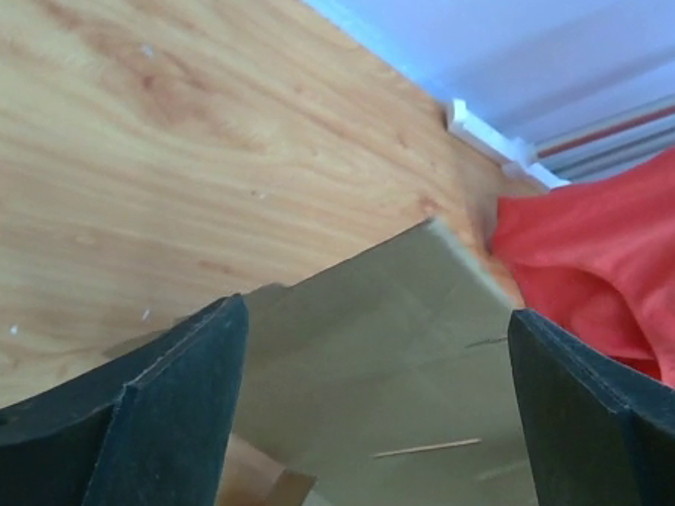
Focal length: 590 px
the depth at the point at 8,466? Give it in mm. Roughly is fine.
59 millimetres

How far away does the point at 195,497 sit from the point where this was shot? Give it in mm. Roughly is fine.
115 millimetres

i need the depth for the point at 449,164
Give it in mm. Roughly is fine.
659 millimetres

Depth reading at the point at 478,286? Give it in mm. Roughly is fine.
179 millimetres

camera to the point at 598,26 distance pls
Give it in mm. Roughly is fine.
608 millimetres

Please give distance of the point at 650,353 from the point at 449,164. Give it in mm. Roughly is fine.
319 millimetres

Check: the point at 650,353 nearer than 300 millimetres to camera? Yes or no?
no

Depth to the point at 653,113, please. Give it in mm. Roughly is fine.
685 millimetres

